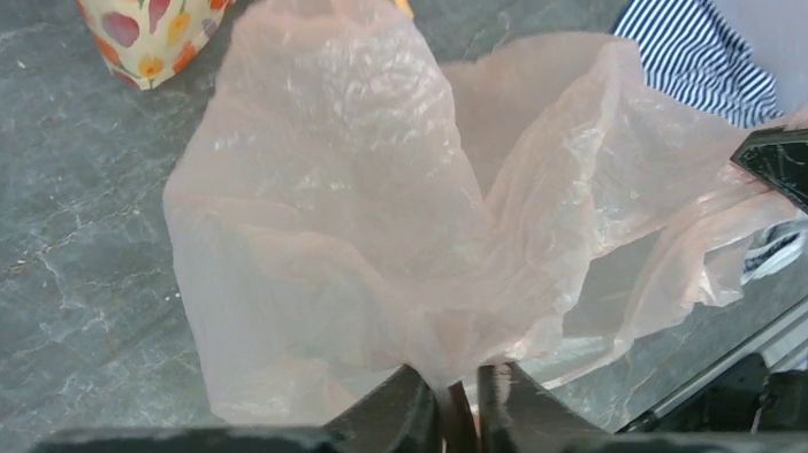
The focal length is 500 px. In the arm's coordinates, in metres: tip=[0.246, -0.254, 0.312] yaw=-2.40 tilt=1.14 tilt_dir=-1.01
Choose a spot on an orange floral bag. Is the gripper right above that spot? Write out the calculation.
Orange floral bag: pixel (152, 33)
Spot straight below the gripper: (338, 374)
Offset right in the image ≈ -0.143 m
Offset up in the image ≈ 0.217 m
Image right, in the arm's axes = (cos(yaw), sin(yaw)) = (cos(-2.40), sin(-2.40)) = (-0.737, -0.675)
Image up, in the arm's axes = (-sin(yaw), cos(yaw)) = (0.675, -0.737)
Move = offset right × image right + offset up × image up = -0.143 × (-0.737, -0.675) + 0.217 × (0.675, -0.737) = (0.252, -0.063) m
New position = tip + move = (0.246, -0.254) + (0.252, -0.063) = (0.498, -0.317) m
Length of the move = √(0.252² + (-0.063)²) = 0.260 m
Lined up (within 0.02 m)? 0.260 ≥ 0.02, so no
